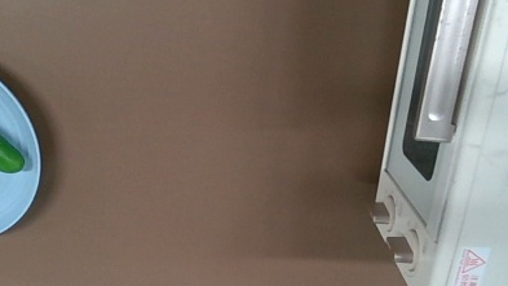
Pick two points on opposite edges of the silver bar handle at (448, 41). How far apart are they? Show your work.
Physical size ≈ 2.4 cm
Edges: (434, 38), (468, 46)
Size in pixels = √((468 - 434)² + (46 - 38)²) = 35 px
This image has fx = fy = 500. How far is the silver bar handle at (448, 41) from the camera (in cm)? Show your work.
Depth = focal length · physical size / size in pixels = 500 · 2.4 / 35 = 34.3 cm
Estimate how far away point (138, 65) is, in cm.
53.3
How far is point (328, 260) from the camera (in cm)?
62.7
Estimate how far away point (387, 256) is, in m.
0.625
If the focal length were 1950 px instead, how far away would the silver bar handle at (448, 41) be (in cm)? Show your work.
Depth = focal length · physical size / size in pixels = 1950 · 2.4 / 35 = 133.7 cm
